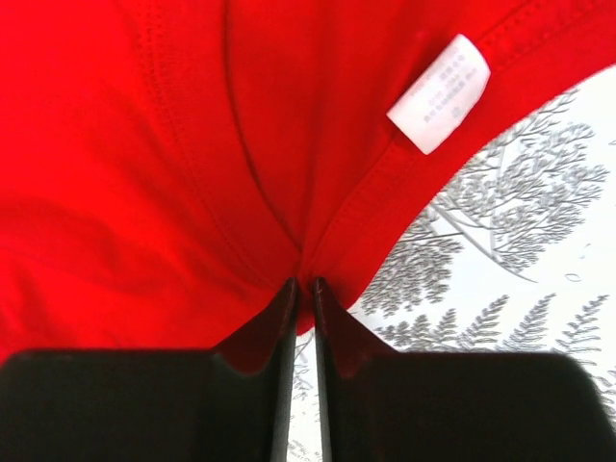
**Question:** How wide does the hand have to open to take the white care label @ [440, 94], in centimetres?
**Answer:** 1.7 cm

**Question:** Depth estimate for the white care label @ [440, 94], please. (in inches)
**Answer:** 4.0 in

